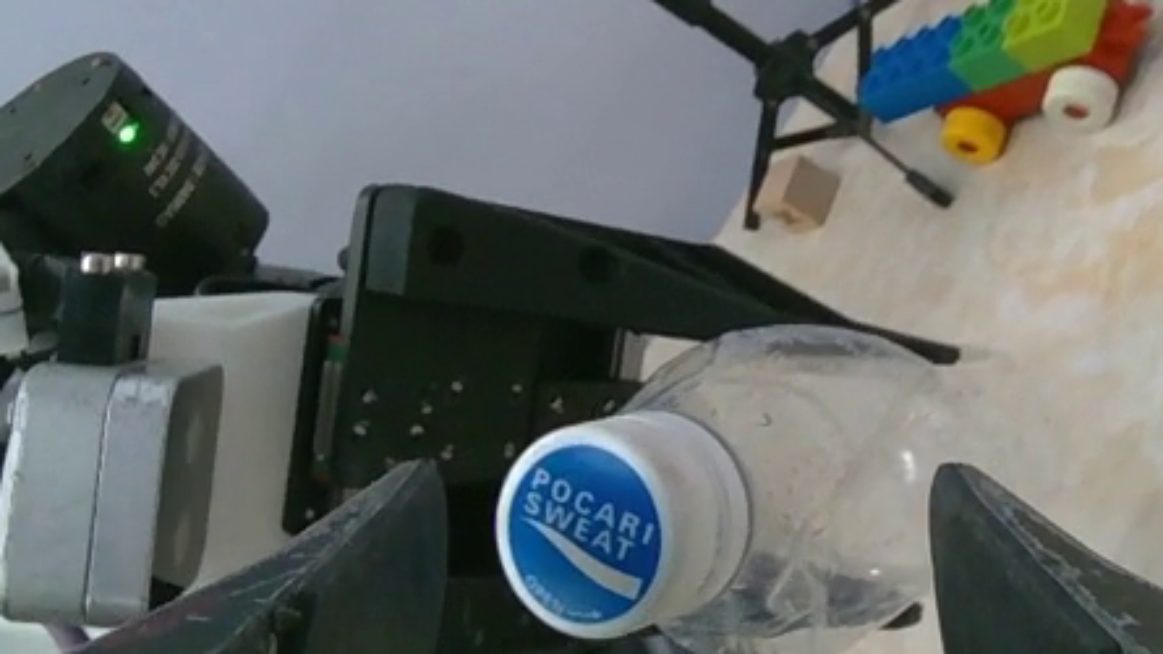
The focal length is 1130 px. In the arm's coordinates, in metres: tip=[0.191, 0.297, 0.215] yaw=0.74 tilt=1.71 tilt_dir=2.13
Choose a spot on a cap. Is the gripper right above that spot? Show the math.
Cap: pixel (625, 500)
Where the gripper would land: (691, 482)
Gap right in the image ≈ -0.009 m
Gap up in the image ≈ 0.000 m
Image right, in the arm's axes = (cos(yaw), sin(yaw)) = (cos(0.74), sin(0.74)) = (0.738, 0.674)
Image up, in the arm's axes = (-sin(yaw), cos(yaw)) = (-0.674, 0.738)
Move = gap right × image right + gap up × image up = -0.009 × (0.738, 0.674) + 0.000 × (-0.674, 0.738) = (-0.007, -0.006) m
New position = tip + move = (0.191, 0.297) + (-0.007, -0.006) = (0.184, 0.291) m
Length of the move = √((-0.007)² + (-0.006)²) = 0.009 m
Lined up (within 0.02 m)? 0.009 < 0.02, so yes
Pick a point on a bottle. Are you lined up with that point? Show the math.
Bottle: pixel (717, 514)
Where the gripper would land: (691, 482)
Gap right in the image ≈ -0.007 m (measured in the arm's xy plane; from this camera angle, the point appears right of the landing spot)
Gap up in the image ≈ 0.005 m (measured in the arm's xy plane; from this camera angle, the point appears below the landing spot)
Image right, in the arm's axes = (cos(yaw), sin(yaw)) = (cos(0.74), sin(0.74)) = (0.738, 0.674)
Image up, in the arm's axes = (-sin(yaw), cos(yaw)) = (-0.674, 0.738)
Move = gap right × image right + gap up × image up = -0.007 × (0.738, 0.674) + 0.005 × (-0.674, 0.738) = (-0.009, -0.001) m
New position = tip + move = (0.191, 0.297) + (-0.009, -0.001) = (0.182, 0.296) m
Length of the move = √((-0.009)² + (-0.001)²) = 0.009 m
Lined up (within 0.02 m)? 0.009 < 0.02, so yes
